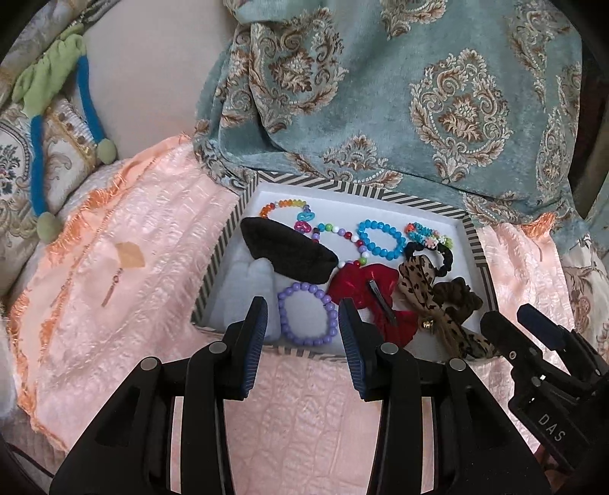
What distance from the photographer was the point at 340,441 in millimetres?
154

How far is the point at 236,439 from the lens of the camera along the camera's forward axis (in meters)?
0.149

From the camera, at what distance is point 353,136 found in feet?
1.168

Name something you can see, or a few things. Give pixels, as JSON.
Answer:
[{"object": "purple bracelet", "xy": [306, 314]}, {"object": "mixed-colour bracelet", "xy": [343, 244]}, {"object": "rainbow bracelet", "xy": [284, 208]}]

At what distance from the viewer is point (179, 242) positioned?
267 millimetres

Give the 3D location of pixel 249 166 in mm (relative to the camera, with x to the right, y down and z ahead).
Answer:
(-87, -137, 368)

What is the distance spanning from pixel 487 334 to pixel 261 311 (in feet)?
0.454

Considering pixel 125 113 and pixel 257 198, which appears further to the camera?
pixel 125 113

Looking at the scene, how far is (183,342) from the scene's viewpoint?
0.656 feet

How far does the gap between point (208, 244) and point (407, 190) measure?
0.313 meters

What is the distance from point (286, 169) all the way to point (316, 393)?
321 mm

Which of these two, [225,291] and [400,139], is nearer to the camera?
[225,291]

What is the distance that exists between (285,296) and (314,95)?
12.23 inches

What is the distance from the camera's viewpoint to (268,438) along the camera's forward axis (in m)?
0.154

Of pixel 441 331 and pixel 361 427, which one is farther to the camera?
pixel 441 331

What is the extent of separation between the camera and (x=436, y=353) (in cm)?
20.3

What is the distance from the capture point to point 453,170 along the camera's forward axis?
0.336 metres

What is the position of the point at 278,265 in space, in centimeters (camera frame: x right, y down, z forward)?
(-2.5, 1.8, 25.0)
